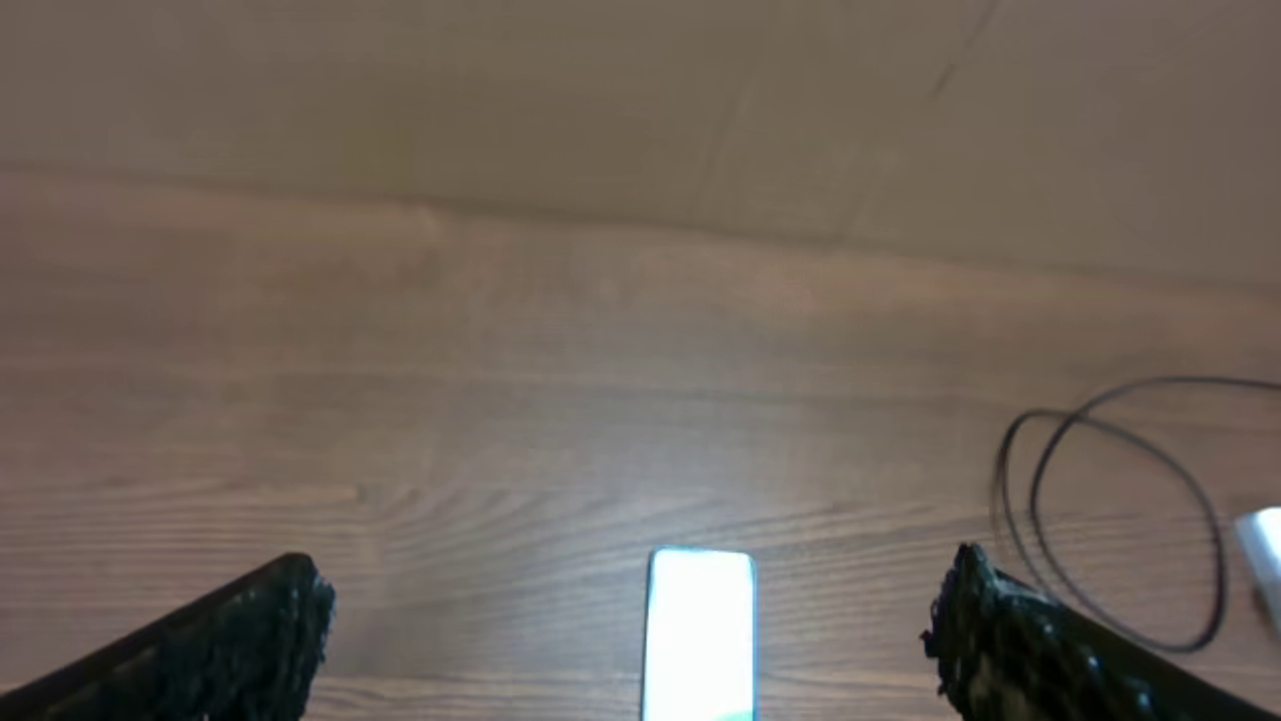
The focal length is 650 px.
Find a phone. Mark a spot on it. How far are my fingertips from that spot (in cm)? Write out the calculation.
Where the fingertips would meet: pixel (635, 592), depth ≈ 9.5 cm
Phone: pixel (701, 617), depth ≈ 45.0 cm
Ahead = object depth - fingertip depth = 45.0 - 9.5 = 35.5 cm
Right of the fingertips ≈ 4.2 cm
Down from the fingertips ≈ 14.3 cm
Straight-line distance = √(ahead² + right² + down²) = √(35.5² + 4.2² + 14.3²) = 38.5 cm
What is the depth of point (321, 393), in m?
0.486
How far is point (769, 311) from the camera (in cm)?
58.4
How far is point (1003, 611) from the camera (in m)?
0.083
